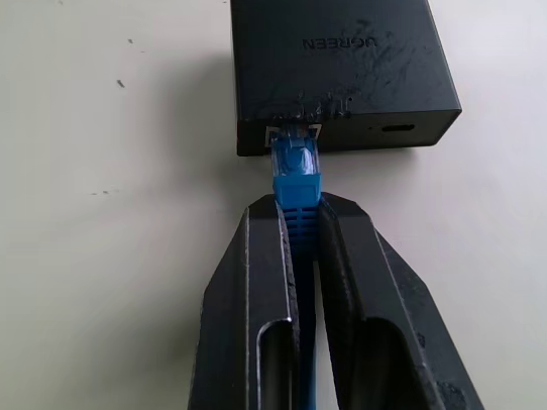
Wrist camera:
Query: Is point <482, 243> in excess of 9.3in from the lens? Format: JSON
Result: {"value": false}
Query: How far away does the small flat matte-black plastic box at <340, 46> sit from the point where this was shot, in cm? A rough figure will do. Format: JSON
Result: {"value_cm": 10}
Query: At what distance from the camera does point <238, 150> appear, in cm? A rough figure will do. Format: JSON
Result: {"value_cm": 11}
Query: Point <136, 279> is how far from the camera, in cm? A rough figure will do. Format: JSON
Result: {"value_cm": 10}
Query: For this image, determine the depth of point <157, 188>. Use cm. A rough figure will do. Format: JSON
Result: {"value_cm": 11}
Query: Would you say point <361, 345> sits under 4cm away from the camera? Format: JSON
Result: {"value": false}
